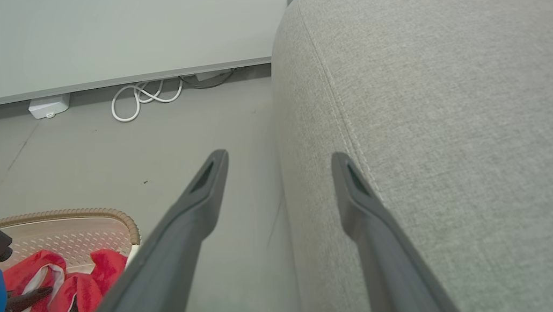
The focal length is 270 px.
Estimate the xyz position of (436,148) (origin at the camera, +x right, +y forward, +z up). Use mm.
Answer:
(92, 149, 4)

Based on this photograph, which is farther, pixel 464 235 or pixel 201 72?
pixel 201 72

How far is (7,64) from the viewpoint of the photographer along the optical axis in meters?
0.60

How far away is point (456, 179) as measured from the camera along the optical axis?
0.446 feet

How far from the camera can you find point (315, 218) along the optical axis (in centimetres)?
19.5

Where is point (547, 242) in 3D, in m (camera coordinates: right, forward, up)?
(0.121, 0.110, -0.039)

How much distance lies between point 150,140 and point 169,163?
100 mm

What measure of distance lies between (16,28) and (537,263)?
0.88 metres

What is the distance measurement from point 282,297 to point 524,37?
1.439ft

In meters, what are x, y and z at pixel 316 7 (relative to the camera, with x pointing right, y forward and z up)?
(0.047, 0.302, 0.177)

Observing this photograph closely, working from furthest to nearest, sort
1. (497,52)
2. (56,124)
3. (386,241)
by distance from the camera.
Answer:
1. (56,124)
2. (497,52)
3. (386,241)

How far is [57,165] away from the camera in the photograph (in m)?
0.61

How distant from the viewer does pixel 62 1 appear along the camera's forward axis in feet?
1.73

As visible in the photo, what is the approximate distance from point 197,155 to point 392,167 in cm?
52.2

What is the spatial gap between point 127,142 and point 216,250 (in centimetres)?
37.3

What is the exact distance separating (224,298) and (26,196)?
0.50m

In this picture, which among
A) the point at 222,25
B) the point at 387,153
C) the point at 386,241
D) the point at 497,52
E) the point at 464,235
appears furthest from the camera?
the point at 222,25

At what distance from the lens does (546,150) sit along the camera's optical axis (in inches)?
5.20

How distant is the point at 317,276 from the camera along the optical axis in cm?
18.7

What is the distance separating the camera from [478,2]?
0.23 m

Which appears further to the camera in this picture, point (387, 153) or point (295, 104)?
point (295, 104)

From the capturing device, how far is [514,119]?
146mm
